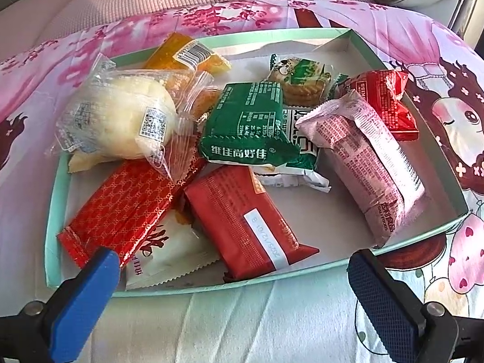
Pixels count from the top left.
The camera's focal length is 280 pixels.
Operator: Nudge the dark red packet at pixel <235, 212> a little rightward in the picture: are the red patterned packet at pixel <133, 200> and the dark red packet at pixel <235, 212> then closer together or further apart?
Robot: further apart
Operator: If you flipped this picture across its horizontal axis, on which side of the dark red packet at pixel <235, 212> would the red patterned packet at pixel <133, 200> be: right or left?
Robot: left
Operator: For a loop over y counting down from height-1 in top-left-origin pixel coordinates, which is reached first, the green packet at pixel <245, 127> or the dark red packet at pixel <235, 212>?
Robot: the dark red packet
